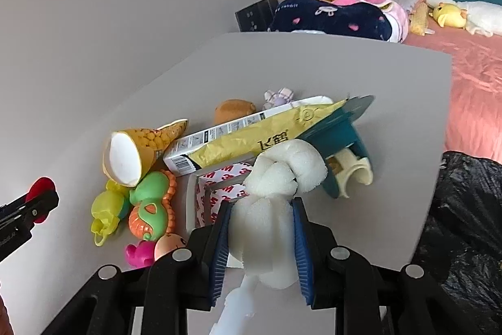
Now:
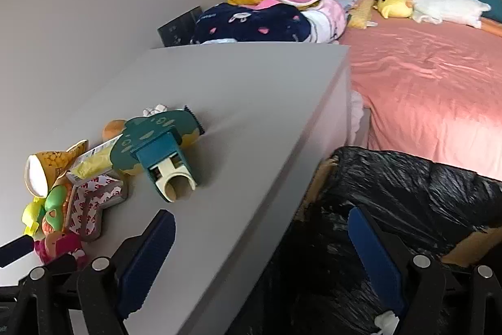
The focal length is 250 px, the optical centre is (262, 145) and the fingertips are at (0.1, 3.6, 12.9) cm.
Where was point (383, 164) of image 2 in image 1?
[480, 170]
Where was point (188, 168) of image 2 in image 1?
[368, 161]
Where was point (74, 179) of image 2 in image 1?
[182, 166]
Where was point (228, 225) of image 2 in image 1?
[410, 223]
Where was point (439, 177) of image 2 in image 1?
out of view
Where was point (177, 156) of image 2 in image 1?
[355, 146]
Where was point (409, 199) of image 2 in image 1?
[494, 205]
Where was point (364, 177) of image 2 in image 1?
[462, 182]
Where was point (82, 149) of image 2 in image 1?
[184, 130]
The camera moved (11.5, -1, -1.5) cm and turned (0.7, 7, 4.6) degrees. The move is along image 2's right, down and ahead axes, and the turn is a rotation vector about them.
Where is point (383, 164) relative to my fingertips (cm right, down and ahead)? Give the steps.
In image 1: (480, 170)
Lens distortion: too large to triangulate
Estimated depth ~ 29.4 cm
Right of the camera ~ 15.5 cm
Down from the camera ~ 2.4 cm
Offset = (right, down, depth) - fingertips = (15.5, 2.4, 29.4) - (0.1, 3.6, 12.9) = (15.4, -1.2, 16.5) cm
Would the fingertips close on that exact spot? no
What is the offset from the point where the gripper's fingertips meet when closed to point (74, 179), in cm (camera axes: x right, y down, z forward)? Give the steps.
In image 1: (182, 166)
Lens distortion: too large to triangulate
Estimated depth ~ 23.5 cm
Right of the camera ~ -22.6 cm
Down from the camera ~ 4.1 cm
Offset = (right, down, depth) - fingertips = (-22.6, 4.1, 23.5) - (0.1, 3.6, 12.9) = (-22.7, 0.5, 10.6) cm
Would the fingertips close on that exact spot? no
